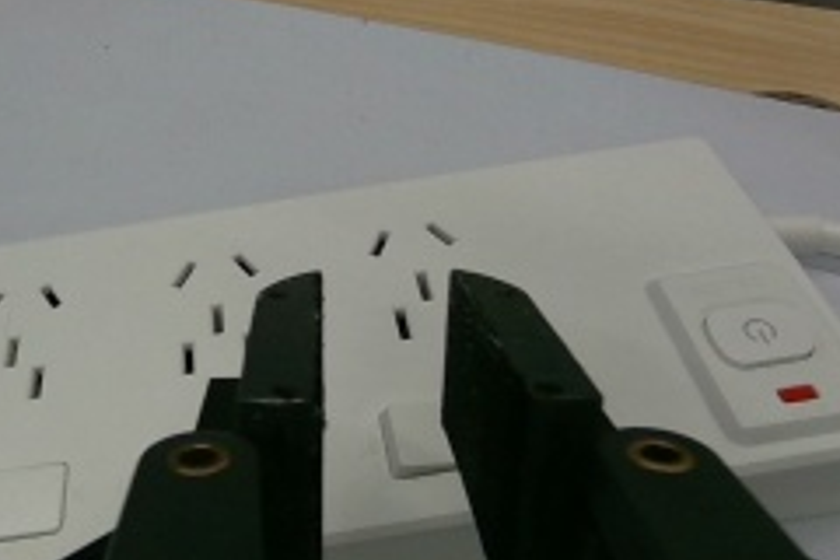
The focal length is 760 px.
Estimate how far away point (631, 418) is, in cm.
13.5
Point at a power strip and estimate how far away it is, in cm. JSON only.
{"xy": [8, 362], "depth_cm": 15.9}
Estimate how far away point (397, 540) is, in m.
0.129
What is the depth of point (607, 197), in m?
0.172
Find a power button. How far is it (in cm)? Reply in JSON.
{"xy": [761, 334], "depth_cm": 14.1}
